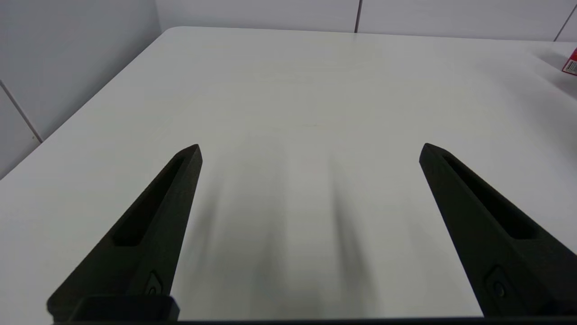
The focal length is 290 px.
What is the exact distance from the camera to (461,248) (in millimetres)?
94

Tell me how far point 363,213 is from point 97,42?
0.421 m

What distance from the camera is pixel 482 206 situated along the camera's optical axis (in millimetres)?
84

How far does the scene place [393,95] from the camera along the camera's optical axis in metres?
0.388

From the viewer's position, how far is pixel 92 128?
1.026ft

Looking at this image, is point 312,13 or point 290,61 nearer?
point 290,61

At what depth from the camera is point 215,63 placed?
17.76 inches

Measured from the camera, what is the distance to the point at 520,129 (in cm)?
33.5

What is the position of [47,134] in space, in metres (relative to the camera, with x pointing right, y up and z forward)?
(-0.268, 0.035, 0.315)

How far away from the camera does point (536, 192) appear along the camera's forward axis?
0.258 m

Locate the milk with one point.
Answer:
[571, 62]

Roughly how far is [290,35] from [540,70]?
1.413 feet

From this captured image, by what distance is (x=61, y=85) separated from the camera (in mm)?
334

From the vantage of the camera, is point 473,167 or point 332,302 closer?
point 332,302

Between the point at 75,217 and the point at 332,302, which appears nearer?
the point at 332,302

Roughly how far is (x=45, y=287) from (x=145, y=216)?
0.529 feet

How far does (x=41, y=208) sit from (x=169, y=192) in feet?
0.702

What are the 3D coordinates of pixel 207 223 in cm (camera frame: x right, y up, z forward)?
(-6.6, -4.4, 22.2)
